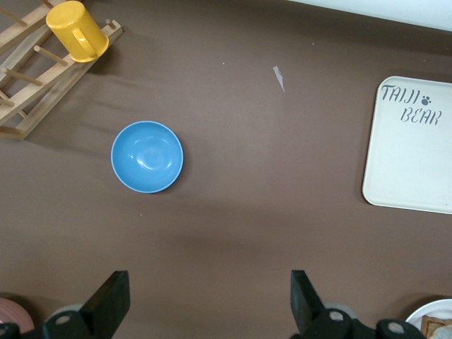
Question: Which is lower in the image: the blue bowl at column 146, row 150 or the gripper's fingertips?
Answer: the gripper's fingertips

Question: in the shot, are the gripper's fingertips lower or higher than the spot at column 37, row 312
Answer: higher

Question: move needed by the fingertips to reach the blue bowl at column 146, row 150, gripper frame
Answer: left by 153mm, up by 73mm and forward by 386mm

